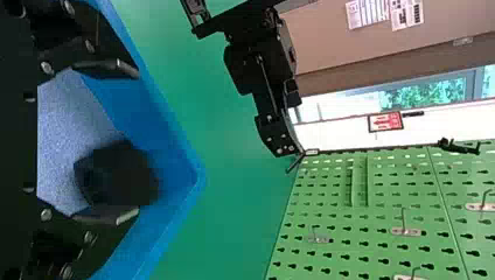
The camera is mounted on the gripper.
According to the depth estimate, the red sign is 53 in from the camera.
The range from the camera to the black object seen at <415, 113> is 52 in.
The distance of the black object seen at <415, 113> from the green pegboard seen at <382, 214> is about 31 in.
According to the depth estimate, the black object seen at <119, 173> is 13 in from the camera.
